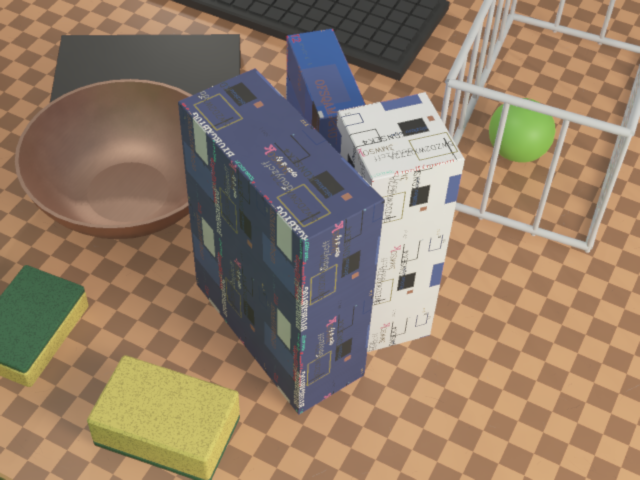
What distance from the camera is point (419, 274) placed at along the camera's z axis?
0.770m

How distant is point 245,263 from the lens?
2.424 ft

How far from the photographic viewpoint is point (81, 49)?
39.95 inches

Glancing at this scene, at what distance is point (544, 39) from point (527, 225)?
269 mm

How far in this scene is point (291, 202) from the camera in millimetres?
651

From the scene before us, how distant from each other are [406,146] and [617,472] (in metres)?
0.297

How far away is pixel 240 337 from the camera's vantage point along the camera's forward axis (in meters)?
0.829

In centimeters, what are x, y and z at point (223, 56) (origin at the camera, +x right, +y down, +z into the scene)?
(-9.4, -17.9, 101.4)

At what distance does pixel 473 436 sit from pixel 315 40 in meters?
0.328

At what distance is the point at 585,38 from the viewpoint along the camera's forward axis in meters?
1.083

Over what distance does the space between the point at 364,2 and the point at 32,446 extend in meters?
0.576

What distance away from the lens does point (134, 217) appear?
908 mm

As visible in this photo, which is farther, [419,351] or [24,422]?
[419,351]

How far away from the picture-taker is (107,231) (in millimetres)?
836

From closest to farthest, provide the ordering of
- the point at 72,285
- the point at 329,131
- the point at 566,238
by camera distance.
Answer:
the point at 329,131 < the point at 72,285 < the point at 566,238

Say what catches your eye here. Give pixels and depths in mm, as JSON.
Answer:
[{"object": "sponge", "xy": [36, 321], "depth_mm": 807}]

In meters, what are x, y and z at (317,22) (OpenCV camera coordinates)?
(-0.003, -0.224, 1.070)

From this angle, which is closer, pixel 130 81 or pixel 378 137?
pixel 378 137
